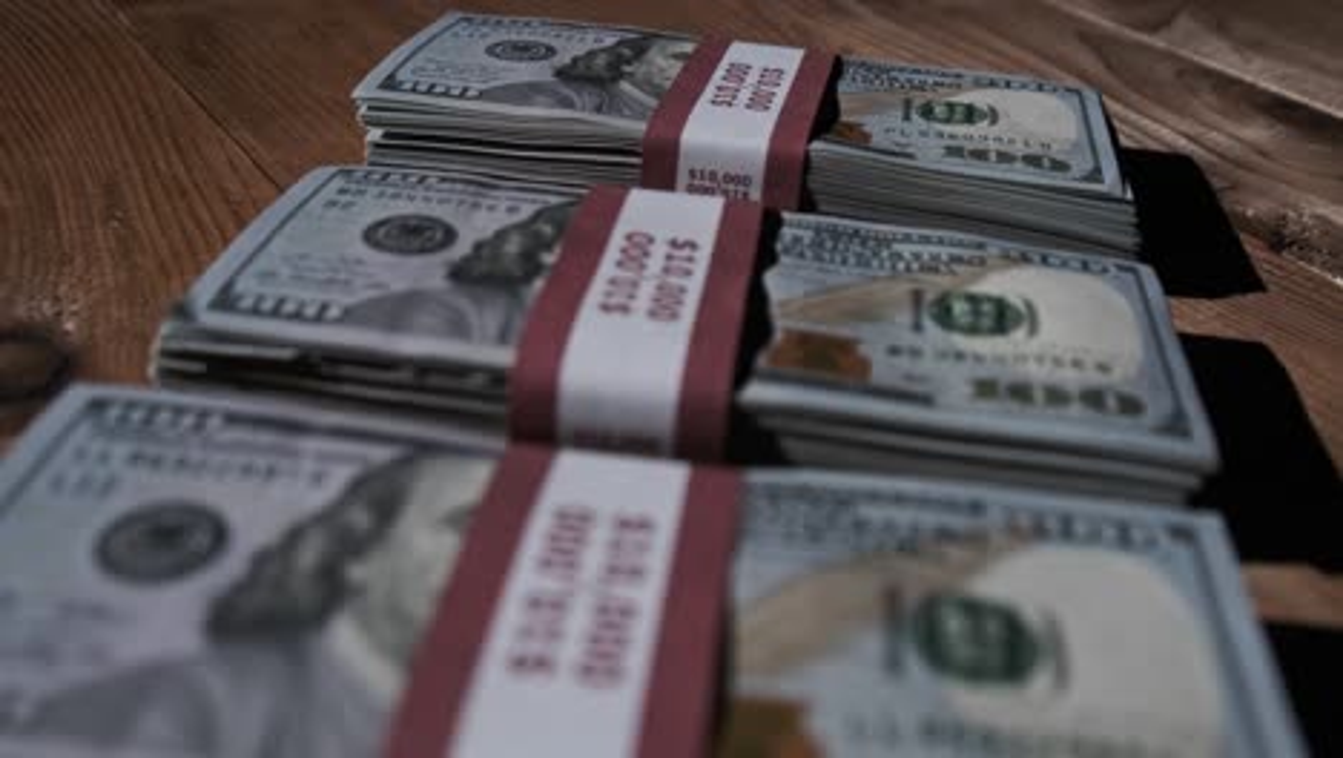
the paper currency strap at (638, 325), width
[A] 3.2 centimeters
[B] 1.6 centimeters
A
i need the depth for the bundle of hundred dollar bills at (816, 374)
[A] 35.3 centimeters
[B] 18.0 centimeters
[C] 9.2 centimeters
A
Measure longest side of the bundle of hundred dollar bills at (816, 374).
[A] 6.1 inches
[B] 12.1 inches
A
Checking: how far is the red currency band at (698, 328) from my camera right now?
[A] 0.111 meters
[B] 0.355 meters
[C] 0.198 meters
B
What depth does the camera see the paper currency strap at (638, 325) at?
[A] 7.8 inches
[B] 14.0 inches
B
